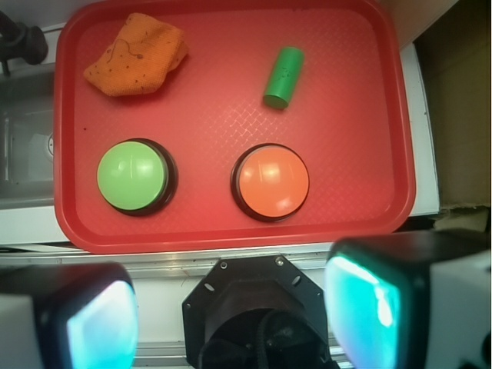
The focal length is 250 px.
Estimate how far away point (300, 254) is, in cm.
28.5
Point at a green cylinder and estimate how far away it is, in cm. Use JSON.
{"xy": [284, 77], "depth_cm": 27.6}
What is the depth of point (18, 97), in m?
0.307
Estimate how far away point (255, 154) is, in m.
0.262
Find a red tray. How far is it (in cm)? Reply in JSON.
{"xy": [384, 193], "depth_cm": 29.4}
